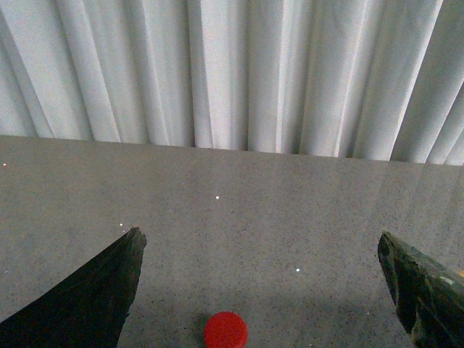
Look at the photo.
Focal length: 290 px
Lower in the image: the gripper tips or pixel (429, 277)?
pixel (429, 277)
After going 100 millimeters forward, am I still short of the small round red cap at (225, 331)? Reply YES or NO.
NO
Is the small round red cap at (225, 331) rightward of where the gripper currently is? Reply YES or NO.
NO
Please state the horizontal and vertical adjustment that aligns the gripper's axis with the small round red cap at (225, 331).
left by 14 millimeters; down by 172 millimeters
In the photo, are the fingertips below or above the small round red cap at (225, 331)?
above
